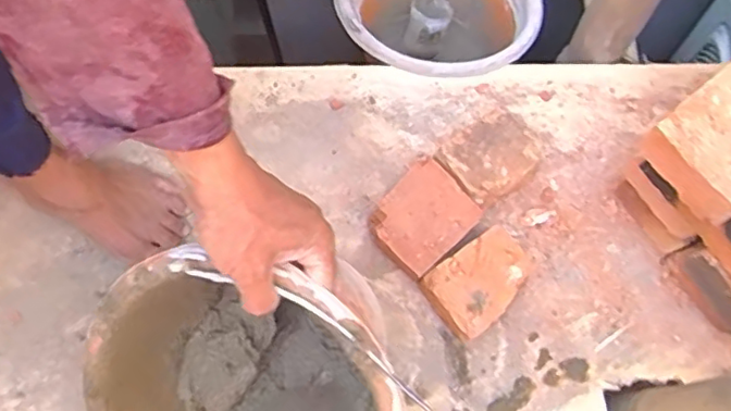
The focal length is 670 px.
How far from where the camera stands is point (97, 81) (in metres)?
0.331

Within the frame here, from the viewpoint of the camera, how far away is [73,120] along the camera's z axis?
1.218 ft

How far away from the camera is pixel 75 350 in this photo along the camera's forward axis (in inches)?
26.36

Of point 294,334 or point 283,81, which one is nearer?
point 294,334

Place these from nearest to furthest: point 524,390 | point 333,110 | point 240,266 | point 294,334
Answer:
point 240,266, point 294,334, point 524,390, point 333,110

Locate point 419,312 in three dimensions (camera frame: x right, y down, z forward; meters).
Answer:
(0.057, 0.113, 0.702)

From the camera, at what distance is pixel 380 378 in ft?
1.464

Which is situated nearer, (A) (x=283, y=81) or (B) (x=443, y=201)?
(B) (x=443, y=201)

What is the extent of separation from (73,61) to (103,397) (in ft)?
0.996

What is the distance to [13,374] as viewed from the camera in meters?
0.665

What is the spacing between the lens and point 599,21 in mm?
738

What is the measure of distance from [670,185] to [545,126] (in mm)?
210

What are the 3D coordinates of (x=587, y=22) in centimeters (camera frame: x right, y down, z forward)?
(25.5, -21.0, 76.4)

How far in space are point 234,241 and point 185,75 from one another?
0.109 metres

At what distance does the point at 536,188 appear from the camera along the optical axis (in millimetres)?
756

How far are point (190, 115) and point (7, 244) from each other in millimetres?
461

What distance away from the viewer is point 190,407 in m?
0.584

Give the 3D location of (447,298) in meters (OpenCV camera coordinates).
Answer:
(0.081, 0.091, 0.655)

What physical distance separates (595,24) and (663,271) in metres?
0.285

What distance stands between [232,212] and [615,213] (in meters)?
0.500

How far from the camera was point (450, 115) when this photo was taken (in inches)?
30.69

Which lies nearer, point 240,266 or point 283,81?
point 240,266

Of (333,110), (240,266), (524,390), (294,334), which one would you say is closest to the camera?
(240,266)
